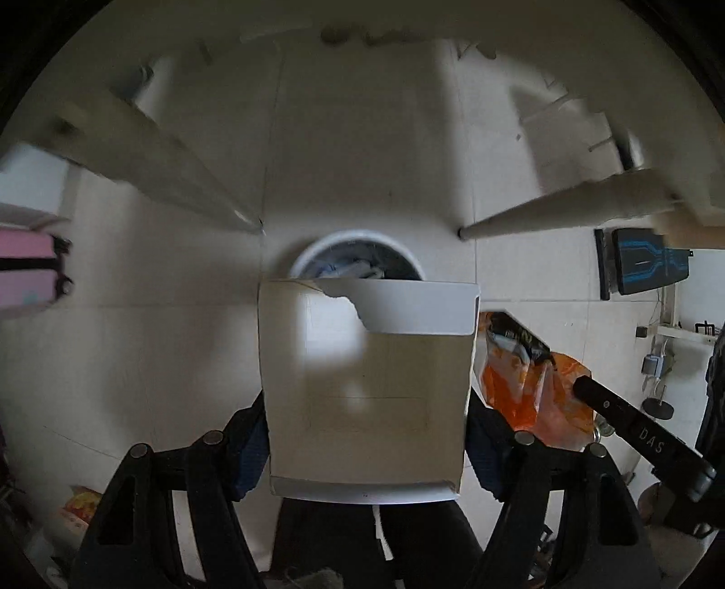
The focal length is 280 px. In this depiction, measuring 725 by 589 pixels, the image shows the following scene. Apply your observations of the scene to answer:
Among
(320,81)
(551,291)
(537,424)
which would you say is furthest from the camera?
(551,291)

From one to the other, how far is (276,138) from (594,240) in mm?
1203

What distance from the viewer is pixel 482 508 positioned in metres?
0.882

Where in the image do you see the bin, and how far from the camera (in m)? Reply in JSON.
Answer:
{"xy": [352, 240], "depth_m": 0.443}

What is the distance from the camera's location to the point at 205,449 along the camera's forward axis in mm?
67

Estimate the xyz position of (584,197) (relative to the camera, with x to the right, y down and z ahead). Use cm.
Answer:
(31.2, -15.6, 27.9)

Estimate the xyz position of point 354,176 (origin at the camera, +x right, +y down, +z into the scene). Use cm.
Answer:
(-2.8, -34.1, 66.4)

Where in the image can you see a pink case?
(26,272)

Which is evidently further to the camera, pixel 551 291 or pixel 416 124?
pixel 551 291

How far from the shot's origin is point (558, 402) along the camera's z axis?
0.475ft

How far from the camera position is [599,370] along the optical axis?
906 millimetres

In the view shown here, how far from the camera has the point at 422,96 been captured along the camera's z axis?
65.9 centimetres

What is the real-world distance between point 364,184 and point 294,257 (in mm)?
260

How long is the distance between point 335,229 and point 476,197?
1.373 ft

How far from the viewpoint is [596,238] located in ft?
2.681

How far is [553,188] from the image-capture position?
2.487 ft

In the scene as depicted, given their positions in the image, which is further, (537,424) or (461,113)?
(461,113)

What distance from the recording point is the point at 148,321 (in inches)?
24.14

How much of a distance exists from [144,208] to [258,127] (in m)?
0.402
